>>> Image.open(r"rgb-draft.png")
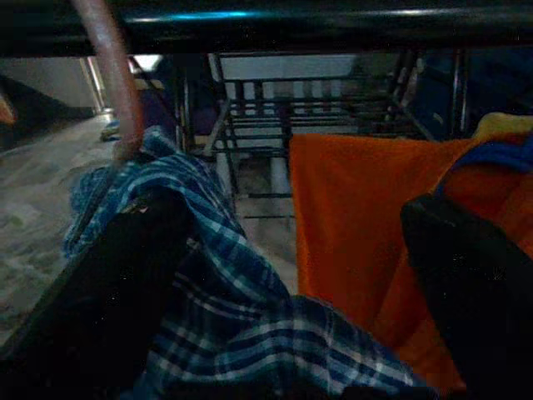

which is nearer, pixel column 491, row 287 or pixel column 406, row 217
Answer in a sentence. Of pixel column 406, row 217 and pixel column 491, row 287, the one nearer the lens is pixel column 491, row 287.
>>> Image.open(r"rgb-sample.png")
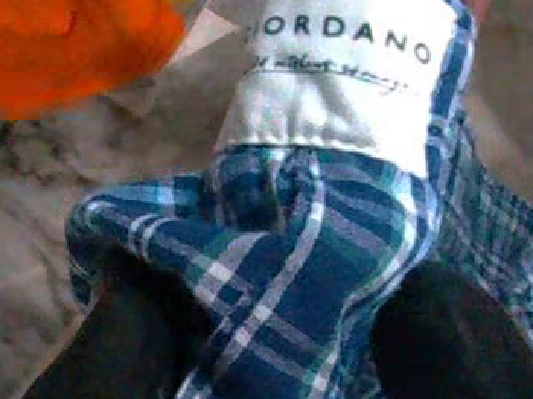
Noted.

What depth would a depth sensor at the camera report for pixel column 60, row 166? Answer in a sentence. The range from the camera to pixel column 60, row 166 is 42.7 inches.
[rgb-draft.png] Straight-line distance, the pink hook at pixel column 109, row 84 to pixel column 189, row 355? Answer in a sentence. The Euclidean distance from the pink hook at pixel column 109, row 84 to pixel column 189, row 355 measures 3.4 inches.
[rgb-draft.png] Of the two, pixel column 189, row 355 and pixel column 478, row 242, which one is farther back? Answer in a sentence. Checking pixel column 189, row 355 against pixel column 478, row 242, the farther from the camera turns out to be pixel column 189, row 355.
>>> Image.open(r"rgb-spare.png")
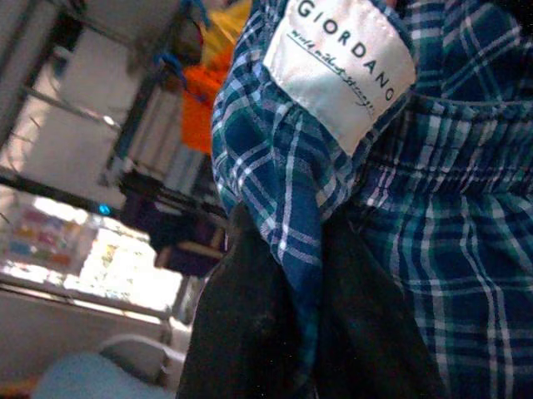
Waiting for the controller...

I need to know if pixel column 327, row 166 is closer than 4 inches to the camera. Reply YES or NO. YES
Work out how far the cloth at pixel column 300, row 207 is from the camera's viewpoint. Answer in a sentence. The z-distance from the camera to the cloth at pixel column 300, row 207 is 2.5 inches.
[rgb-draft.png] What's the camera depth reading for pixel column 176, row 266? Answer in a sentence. In camera coordinates, pixel column 176, row 266 has a depth of 3.5 inches.
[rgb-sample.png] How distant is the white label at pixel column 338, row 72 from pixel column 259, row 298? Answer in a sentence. Measured in 3D, the distance from pixel column 259, row 298 to the white label at pixel column 338, row 72 is 1.2 inches.
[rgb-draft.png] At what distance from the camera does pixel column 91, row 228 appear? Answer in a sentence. Pixel column 91, row 228 sits 4.2 inches from the camera.
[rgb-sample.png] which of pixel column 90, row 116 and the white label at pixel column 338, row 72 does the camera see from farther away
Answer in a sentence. Between pixel column 90, row 116 and the white label at pixel column 338, row 72, the one lying at greater depth is pixel column 90, row 116.
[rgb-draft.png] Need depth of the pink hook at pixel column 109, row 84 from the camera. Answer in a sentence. Judging by eye, the pink hook at pixel column 109, row 84 is 4.1 inches from the camera.
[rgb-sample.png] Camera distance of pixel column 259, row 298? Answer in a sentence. From the lens, pixel column 259, row 298 is about 2.9 inches away.
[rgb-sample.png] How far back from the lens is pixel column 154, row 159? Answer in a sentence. The z-distance from the camera to pixel column 154, row 159 is 39.9 inches.
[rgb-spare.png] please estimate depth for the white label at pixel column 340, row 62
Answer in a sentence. The camera is separated from the white label at pixel column 340, row 62 by 2.7 inches.
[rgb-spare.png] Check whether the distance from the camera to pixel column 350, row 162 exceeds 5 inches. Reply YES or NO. NO
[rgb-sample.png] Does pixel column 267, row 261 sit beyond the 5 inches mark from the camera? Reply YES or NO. NO
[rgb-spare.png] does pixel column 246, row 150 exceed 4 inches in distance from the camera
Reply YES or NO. NO
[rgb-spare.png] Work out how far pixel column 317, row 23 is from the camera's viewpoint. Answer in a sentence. From the lens, pixel column 317, row 23 is about 2.7 inches away.
